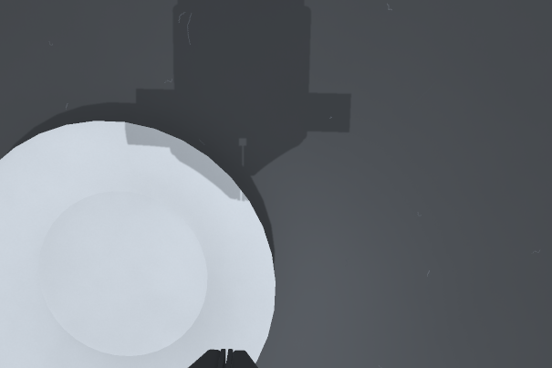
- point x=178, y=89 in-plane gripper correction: Left 0.032 m and up 0.081 m
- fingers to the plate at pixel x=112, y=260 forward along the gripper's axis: 0.075 m
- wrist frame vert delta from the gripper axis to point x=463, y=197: Up 0.029 m
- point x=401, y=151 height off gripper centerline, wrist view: Up 0.052 m
